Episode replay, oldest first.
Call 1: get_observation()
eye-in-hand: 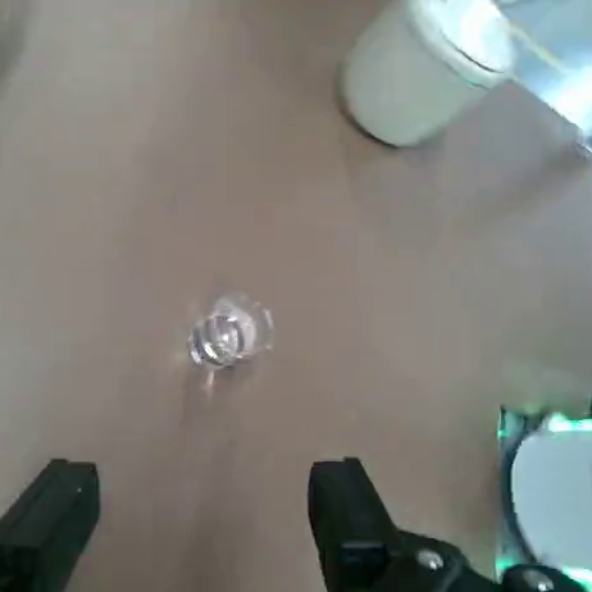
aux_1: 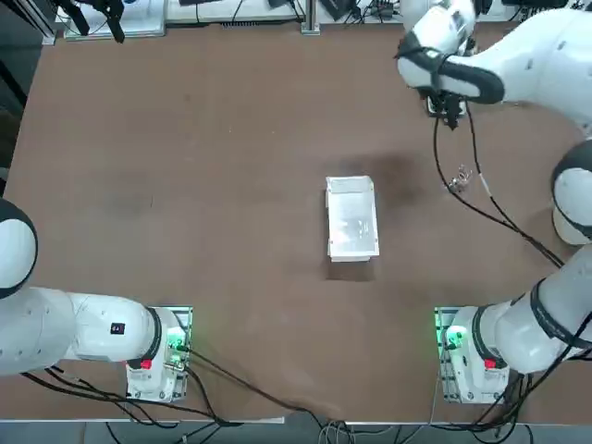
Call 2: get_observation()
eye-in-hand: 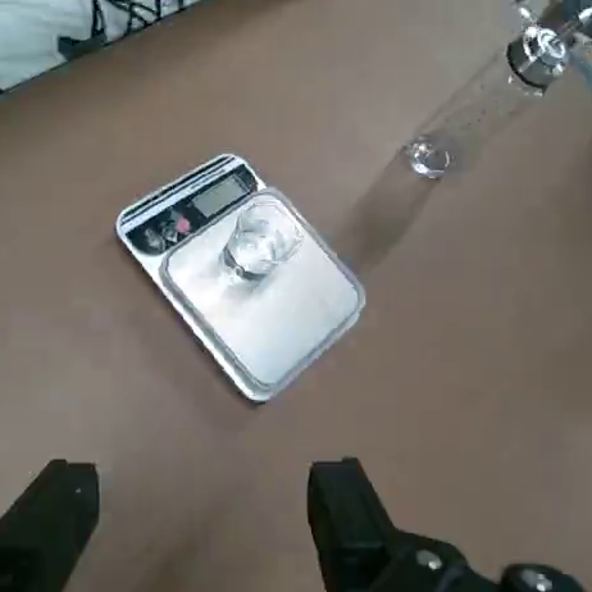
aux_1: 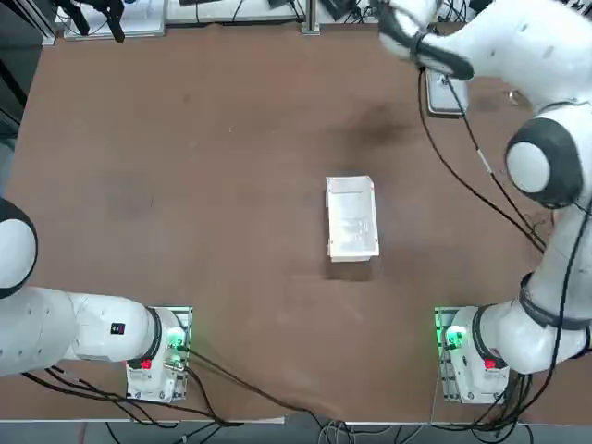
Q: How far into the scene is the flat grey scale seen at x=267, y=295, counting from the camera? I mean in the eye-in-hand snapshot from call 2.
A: around 43.2cm
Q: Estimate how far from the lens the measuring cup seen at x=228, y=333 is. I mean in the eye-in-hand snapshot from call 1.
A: around 42.2cm
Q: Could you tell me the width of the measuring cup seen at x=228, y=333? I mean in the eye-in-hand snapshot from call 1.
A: around 5.3cm
